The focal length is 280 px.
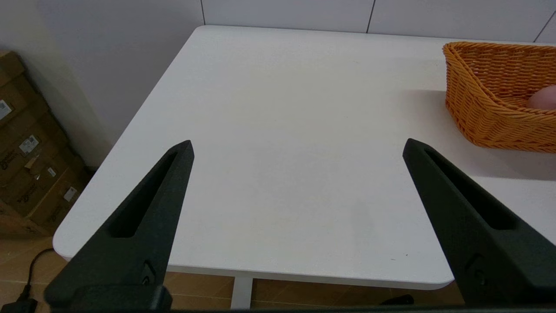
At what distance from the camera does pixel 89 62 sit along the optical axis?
0.819 m

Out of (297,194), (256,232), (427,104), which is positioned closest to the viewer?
(256,232)

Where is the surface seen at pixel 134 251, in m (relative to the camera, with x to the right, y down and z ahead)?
(-0.037, 0.023, 0.069)

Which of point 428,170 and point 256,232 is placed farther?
point 256,232

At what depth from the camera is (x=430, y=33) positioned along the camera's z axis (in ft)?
2.282

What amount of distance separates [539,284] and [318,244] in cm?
24.5

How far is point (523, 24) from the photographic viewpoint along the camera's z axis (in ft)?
2.205

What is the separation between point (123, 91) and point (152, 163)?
66.1 cm

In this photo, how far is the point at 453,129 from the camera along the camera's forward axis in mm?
447

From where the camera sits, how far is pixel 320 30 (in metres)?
0.694

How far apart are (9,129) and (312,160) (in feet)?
3.393

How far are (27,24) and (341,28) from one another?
846mm

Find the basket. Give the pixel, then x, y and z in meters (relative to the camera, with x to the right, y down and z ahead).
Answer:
[486, 113], at (0.267, -0.062, 0.363)

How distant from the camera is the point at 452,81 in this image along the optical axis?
1.473 feet

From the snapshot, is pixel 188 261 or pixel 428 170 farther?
pixel 188 261

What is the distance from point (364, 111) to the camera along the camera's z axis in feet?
1.541

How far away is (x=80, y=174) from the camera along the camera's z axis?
3.935 ft

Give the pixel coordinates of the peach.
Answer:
(544,98)

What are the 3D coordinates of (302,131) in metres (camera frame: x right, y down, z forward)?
(0.031, -0.044, 0.426)
